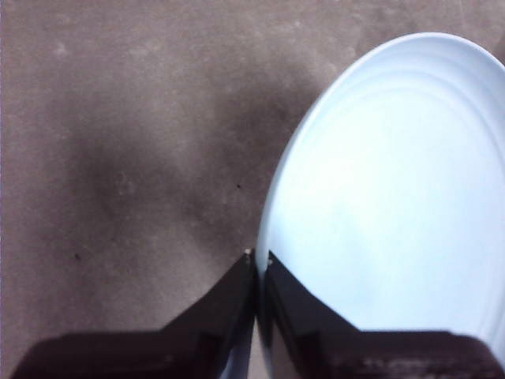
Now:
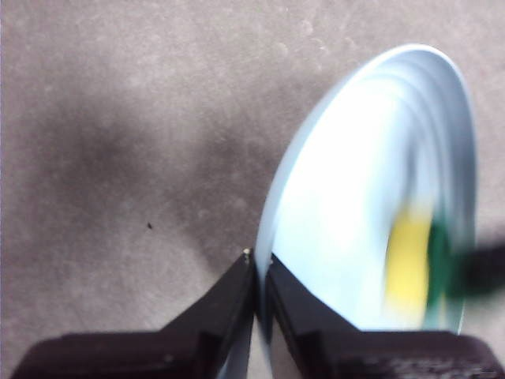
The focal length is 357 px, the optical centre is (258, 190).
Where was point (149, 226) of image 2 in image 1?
[240, 186]
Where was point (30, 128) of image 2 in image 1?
[165, 118]
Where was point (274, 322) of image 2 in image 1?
on the gripper
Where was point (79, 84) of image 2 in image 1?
[194, 91]
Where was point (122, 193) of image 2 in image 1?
[223, 163]
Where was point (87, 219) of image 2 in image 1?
[201, 179]
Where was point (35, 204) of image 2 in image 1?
[168, 166]
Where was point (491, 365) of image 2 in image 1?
on the gripper
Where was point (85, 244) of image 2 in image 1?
[200, 194]
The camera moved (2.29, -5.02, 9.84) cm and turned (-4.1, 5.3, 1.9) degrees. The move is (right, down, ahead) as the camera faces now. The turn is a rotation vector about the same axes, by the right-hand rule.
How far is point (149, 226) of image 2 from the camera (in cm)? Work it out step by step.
In image 1: (240, 186)
Lens distortion: small
Without the rotation = (240, 186) rotated by (4.1, -5.3, -1.9) degrees = (206, 161)
Shift in y = 161 − 226 = -65 px
Pixels from centre = 161 − 190 = -29 px
Depth = (focal length × move down − pixels from centre × move ahead) / shift = (357 × (-5.02) − (-29) × 9.84) / (-65) = (-1792.14 − (-285.36)) / (-65) = -1506.78 / (-65) = 23.2 cm
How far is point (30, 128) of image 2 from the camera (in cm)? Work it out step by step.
In image 1: (165, 118)
Lens distortion: small
Without the rotation = (165, 118) rotated by (4.1, -5.3, -1.9) degrees = (124, 92)
Shift in x = 124 − 30 = 94 px
Pixels from centre = 124 − 258 = -134 px
Depth = (focal length × move right − pixels from centre × move ahead) / shift = (357 × 2.29 − (-134) × 9.84) / 94 = (817.53 − (-1318.56)) / 94 = 2136.09 / 94 = 22.7 cm
